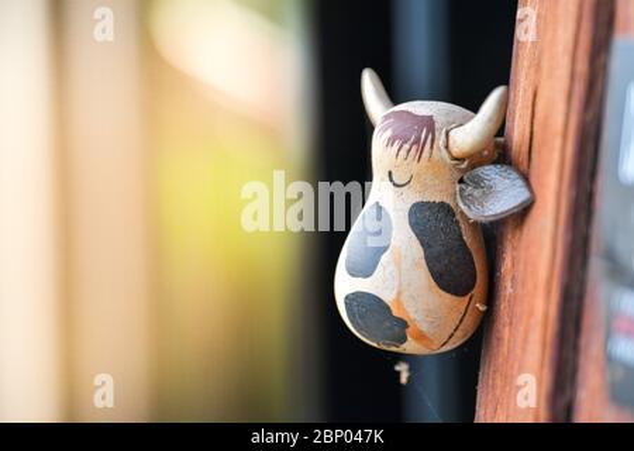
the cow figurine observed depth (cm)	38.3
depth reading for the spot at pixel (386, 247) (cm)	38.3
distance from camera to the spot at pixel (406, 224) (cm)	38.4
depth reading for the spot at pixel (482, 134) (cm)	36.9
